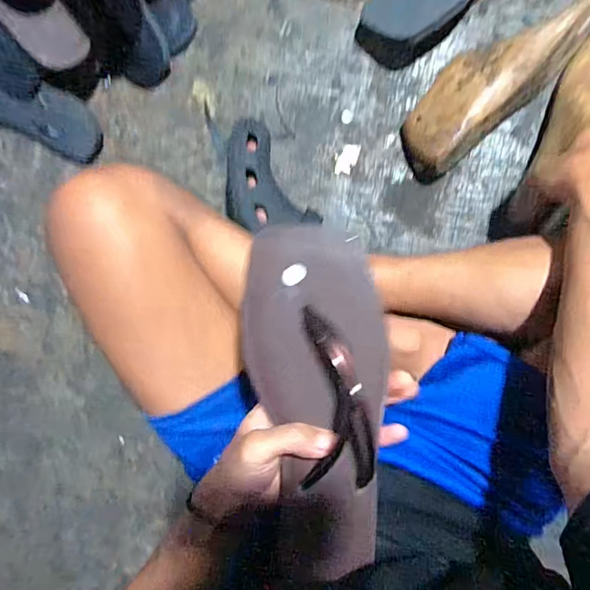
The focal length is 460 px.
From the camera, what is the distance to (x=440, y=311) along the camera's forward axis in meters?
0.482

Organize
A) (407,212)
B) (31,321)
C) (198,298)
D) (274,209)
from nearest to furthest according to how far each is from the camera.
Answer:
(198,298) → (274,209) → (407,212) → (31,321)

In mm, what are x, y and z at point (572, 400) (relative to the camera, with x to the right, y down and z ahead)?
(197, 75, 309)

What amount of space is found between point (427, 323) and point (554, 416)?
0.672 ft

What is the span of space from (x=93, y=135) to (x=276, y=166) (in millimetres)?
232

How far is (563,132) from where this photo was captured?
0.488m

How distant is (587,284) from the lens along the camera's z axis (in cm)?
34.9

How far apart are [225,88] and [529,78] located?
348 millimetres

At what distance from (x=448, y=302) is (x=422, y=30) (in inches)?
11.83

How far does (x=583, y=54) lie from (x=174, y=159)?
0.494m

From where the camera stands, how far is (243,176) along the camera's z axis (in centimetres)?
50.1

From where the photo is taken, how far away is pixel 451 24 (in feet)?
1.847

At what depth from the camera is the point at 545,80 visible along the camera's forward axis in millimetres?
532

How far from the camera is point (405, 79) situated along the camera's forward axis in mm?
572

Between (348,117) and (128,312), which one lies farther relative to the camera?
(348,117)

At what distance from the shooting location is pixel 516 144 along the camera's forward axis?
1.837 feet

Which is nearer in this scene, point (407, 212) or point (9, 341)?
point (407, 212)

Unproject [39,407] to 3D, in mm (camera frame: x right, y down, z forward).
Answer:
(-359, 163, 671)

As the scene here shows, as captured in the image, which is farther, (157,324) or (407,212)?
(407,212)

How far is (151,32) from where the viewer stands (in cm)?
57.1

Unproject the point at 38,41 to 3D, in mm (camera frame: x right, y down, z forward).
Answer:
(-272, -267, 542)

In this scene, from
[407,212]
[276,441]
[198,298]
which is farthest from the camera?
[407,212]

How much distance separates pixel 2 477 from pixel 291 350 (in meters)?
0.613
